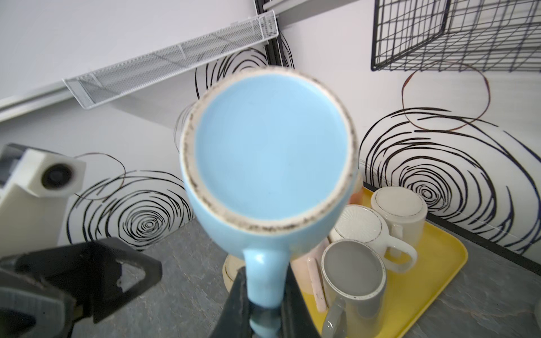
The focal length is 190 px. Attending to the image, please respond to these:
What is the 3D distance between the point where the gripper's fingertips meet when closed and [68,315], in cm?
10.1

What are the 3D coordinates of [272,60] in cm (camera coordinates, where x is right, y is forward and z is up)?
(2.7, 58.3, 31.2)

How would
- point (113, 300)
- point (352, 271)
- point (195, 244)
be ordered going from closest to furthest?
point (113, 300) → point (352, 271) → point (195, 244)

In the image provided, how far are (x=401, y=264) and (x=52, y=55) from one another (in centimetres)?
72.1

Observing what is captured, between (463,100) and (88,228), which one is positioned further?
(88,228)

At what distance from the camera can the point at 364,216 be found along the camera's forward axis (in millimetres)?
320

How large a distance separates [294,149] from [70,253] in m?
0.217

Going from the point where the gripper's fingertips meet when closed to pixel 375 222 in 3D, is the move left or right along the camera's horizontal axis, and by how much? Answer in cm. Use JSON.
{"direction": "right", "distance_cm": 18.2}

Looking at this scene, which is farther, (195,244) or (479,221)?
(195,244)

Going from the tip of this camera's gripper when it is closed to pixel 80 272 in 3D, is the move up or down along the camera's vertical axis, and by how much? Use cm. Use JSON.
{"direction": "down", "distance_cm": 3.7}

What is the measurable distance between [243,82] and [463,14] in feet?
1.102

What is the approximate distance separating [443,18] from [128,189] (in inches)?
27.60

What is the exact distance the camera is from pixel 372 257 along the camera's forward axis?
0.800 ft

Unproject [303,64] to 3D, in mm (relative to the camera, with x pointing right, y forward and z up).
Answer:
(116, 559, 285)

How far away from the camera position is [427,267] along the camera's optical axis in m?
0.315

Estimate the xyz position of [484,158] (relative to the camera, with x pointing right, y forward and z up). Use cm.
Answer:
(36.2, 31.0, 1.4)

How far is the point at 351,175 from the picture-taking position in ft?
0.184

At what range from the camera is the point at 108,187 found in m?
0.493

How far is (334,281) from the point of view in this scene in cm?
23.4

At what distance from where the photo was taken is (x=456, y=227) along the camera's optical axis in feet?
1.234

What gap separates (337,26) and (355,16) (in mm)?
47

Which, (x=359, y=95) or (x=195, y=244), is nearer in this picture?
(x=359, y=95)

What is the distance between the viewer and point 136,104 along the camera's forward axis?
46.4 cm

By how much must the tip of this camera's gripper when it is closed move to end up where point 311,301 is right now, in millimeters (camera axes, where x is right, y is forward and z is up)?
(82, 227, -163)

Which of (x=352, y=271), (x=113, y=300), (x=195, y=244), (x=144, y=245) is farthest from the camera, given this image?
(x=144, y=245)

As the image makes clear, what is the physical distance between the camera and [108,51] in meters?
0.400

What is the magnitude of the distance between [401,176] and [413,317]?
27.1cm
